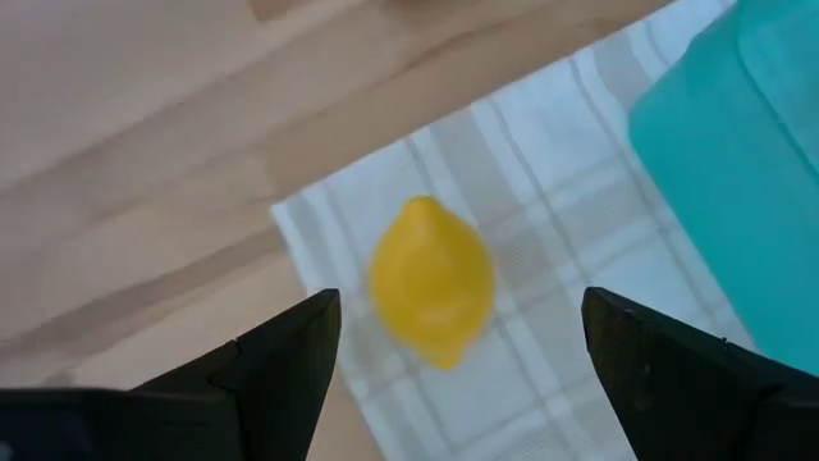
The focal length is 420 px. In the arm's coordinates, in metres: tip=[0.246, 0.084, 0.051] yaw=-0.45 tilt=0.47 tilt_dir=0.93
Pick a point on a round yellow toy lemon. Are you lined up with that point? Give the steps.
Round yellow toy lemon: at (430, 270)
Spot straight below the gripper: (440, 303)
Gap right in the image ≈ -0.003 m
Gap up in the image ≈ 0.009 m
Image right, in the arm's axes = (cos(yaw), sin(yaw)) = (cos(-0.45), sin(-0.45)) = (0.900, -0.435)
Image up, in the arm's axes = (-sin(yaw), cos(yaw)) = (0.435, 0.900)
Move = gap right × image right + gap up × image up = -0.003 × (0.900, -0.435) + 0.009 × (0.435, 0.900) = (0.001, 0.009) m
New position = tip + move = (0.246, 0.084) + (0.001, 0.009) = (0.247, 0.093) m
Length of the move = √(0.001² + 0.009²) = 0.009 m
Lined up (within 0.02 m)? 0.009 < 0.02, so yes
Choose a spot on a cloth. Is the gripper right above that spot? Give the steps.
Cloth: at (527, 164)
Spot straight below the gripper: (440, 303)
Gap right in the image ≈ 0.042 m
Gap up in the image ≈ 0.055 m
Image right, in the arm's axes = (cos(yaw), sin(yaw)) = (cos(-0.45), sin(-0.45)) = (0.900, -0.435)
Image up, in the arm's axes = (-sin(yaw), cos(yaw)) = (0.435, 0.900)
Move = gap right × image right + gap up × image up = 0.042 × (0.900, -0.435) + 0.055 × (0.435, 0.900) = (0.062, 0.031) m
New position = tip + move = (0.246, 0.084) + (0.062, 0.031) = (0.308, 0.115) m
Length of the move = √(0.062² + 0.031²) = 0.069 m
Lined up (within 0.02 m)? 0.069 ≥ 0.02, so no
